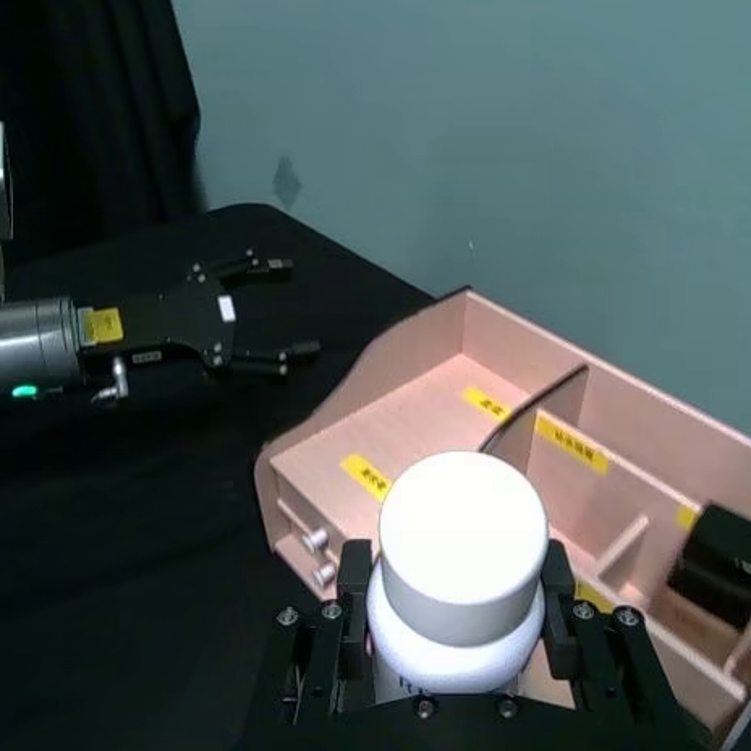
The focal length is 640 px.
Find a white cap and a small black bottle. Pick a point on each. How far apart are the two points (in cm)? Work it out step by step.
White cap: pixel (458, 533), depth ≈ 12.6 cm
Small black bottle: pixel (727, 565), depth ≈ 26.9 cm
Gap in the image plane ≈ 13.3 cm
Depth gap = 26.9 − 12.6 = 14.3 cm
Distance = √(gap in the image plane² + depth gap²) = √(13.3² + 14.3²) = 19.5 cm
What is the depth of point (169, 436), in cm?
52.4
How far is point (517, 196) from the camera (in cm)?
57.6
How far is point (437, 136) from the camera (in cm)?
61.9
